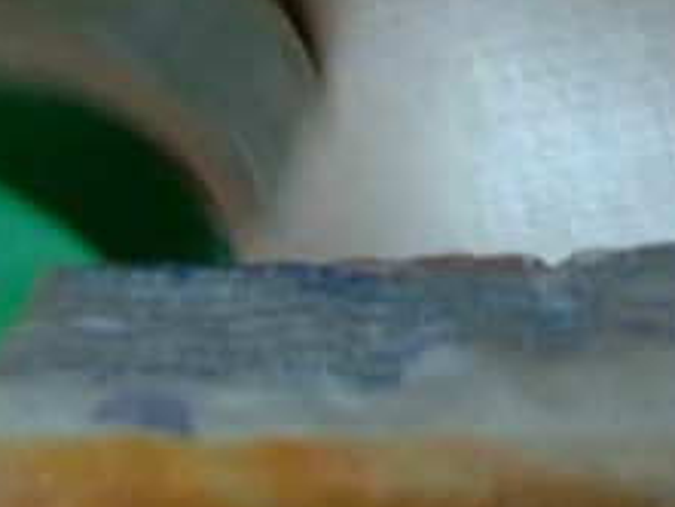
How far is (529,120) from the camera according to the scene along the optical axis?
0.636 ft

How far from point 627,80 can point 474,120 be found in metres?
0.031

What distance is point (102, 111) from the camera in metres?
0.145

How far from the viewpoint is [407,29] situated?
0.187 meters

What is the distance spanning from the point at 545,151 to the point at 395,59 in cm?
3.6

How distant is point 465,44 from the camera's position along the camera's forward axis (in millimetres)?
187

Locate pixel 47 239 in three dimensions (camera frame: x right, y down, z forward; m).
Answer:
(-0.034, -0.002, 0.124)

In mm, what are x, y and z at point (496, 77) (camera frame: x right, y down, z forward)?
(31, -34, 189)

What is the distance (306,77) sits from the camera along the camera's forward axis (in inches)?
7.68

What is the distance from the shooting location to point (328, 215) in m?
0.219

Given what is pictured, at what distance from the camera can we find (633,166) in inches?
7.69

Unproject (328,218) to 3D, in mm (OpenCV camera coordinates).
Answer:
(-1, -8, 220)

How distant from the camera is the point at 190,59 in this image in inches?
6.47

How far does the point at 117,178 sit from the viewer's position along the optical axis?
13.8cm
